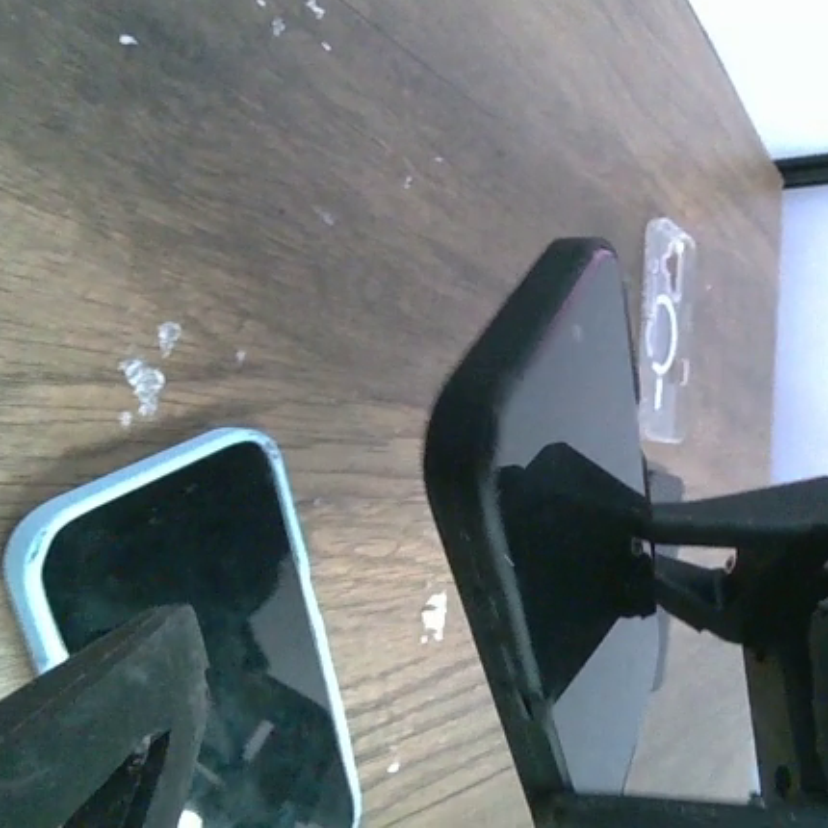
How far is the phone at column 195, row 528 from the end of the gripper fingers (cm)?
13.5 centimeters
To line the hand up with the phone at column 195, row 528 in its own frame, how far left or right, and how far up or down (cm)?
8.2 centimeters to the left and 5.1 centimeters down
